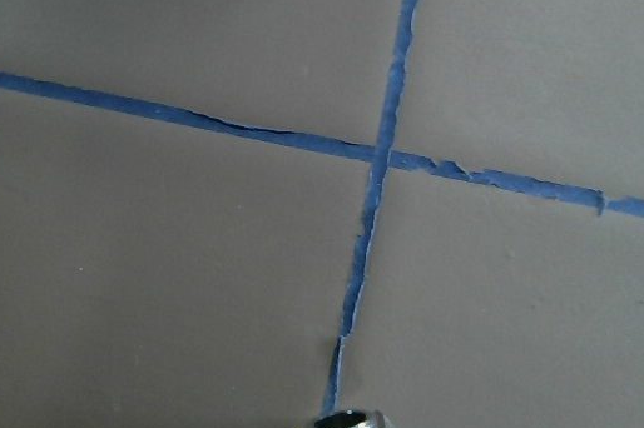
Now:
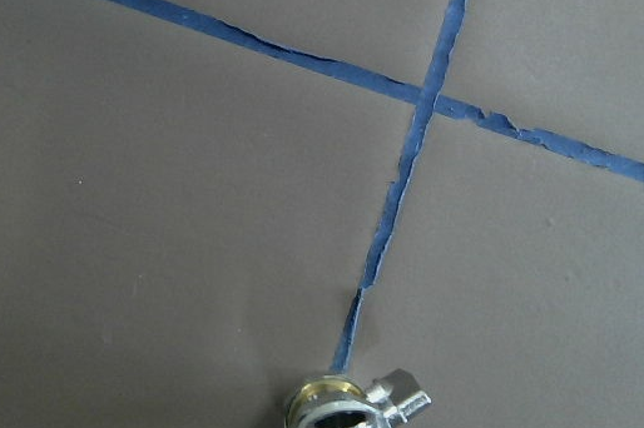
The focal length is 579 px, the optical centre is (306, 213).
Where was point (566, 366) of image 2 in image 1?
[544, 390]
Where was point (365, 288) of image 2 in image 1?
[344, 336]
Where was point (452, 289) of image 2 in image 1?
[425, 328]
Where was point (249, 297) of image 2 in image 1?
[239, 356]
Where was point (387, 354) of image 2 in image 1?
[371, 396]
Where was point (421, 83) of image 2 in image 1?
[374, 142]
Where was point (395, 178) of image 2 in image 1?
[360, 231]
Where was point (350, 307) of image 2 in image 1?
[332, 355]
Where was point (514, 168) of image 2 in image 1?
[469, 209]
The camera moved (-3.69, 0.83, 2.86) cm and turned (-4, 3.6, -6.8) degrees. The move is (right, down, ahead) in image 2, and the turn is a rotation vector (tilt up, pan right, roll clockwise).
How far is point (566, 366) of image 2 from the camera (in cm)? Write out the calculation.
In image 1: (544, 390)
Lens distortion: small
Corrected for the turn = (544, 390) rotated by (4, -3.6, 6.8) degrees = (479, 367)
Disparity in x = 479 - 566 = -87 px
Pixels from centre = 479 - 306 = 173 px
Depth = (focal length × move right - pixels from centre × move ahead) / disparity = (579 × (-3.69) - 173 × 2.86) / (-87) = (-2136.51 - 494.78) / (-87) = -2631.29 / (-87) = 30.2 cm
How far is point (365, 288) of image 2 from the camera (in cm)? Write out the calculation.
In image 1: (344, 336)
Lens distortion: small
Corrected for the turn = (344, 336) rotated by (4, -3.6, 6.8) degrees = (295, 296)
Disparity in x = 295 - 365 = -70 px
Pixels from centre = 295 - 306 = -11 px
Depth = (focal length × move right - pixels from centre × move ahead) / disparity = (579 × (-3.69) - (-11) × 2.86) / (-70) = (-2136.51 - (-31.46)) / (-70) = -2105.05 / (-70) = 30.1 cm
